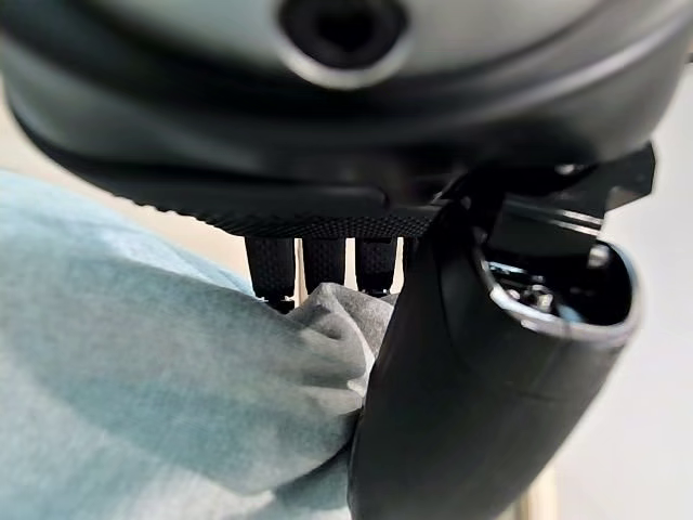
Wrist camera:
Operator: Need depth of the point at (208, 427) from the camera. Answer in cm.
Robot: 9.4 centimeters, roughly.
Operator: Given the point at (5, 216) and the point at (99, 391), return the one farther from the camera.
Robot: The point at (5, 216) sits farther back.
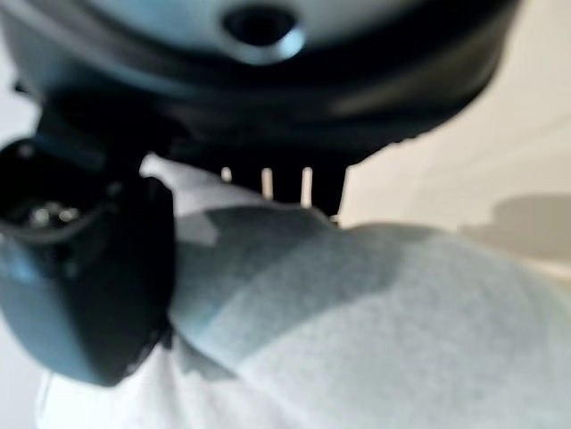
Operator: Need depth of the point at (278, 331) from the camera. Answer in cm.
Robot: 7.9 centimeters, roughly.
